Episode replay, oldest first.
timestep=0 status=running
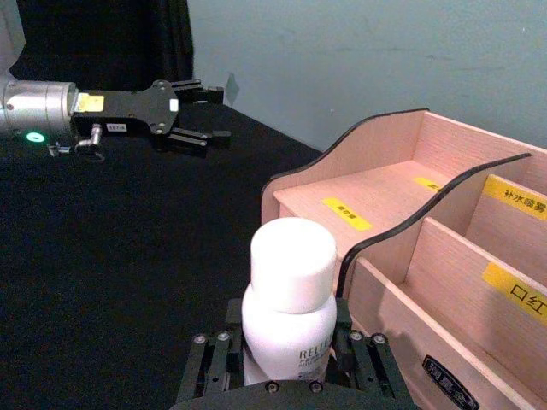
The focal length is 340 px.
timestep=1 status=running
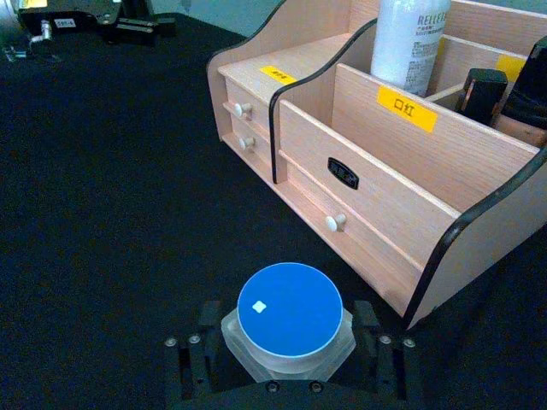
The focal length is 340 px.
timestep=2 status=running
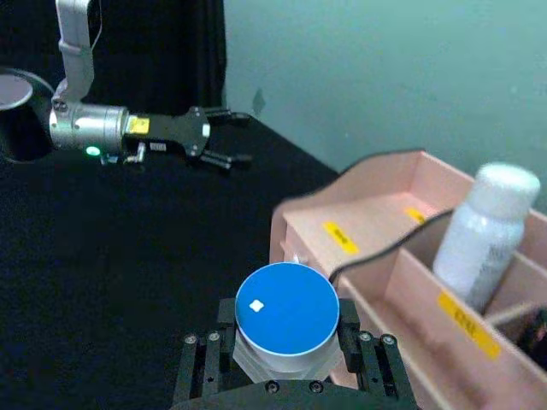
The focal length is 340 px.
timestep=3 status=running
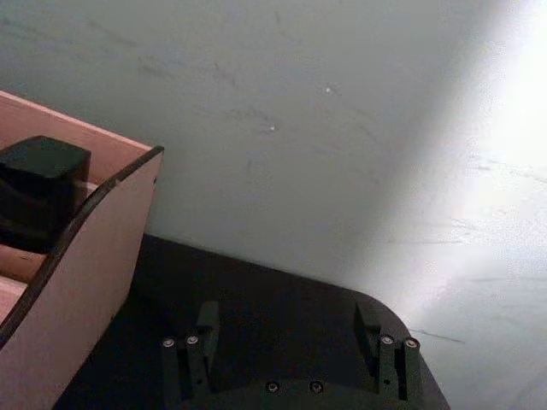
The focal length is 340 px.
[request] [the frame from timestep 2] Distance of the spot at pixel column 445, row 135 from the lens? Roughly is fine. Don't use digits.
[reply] Forty-four centimetres
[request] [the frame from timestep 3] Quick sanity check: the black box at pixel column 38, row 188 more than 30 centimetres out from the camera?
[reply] No
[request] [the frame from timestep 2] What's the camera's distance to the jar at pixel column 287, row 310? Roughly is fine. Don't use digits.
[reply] Fifteen centimetres
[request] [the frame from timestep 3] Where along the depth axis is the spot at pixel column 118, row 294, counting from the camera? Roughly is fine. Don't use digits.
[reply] Twenty-four centimetres
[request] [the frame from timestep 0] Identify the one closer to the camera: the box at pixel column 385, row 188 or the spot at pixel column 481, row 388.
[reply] The spot at pixel column 481, row 388
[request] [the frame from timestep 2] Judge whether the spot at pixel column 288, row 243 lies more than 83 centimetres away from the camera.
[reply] No
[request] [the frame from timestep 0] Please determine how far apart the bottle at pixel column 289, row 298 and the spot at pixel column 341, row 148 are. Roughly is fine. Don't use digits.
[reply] Twenty-two centimetres
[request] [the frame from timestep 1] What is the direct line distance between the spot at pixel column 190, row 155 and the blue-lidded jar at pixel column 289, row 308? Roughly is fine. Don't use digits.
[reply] Twenty-five centimetres
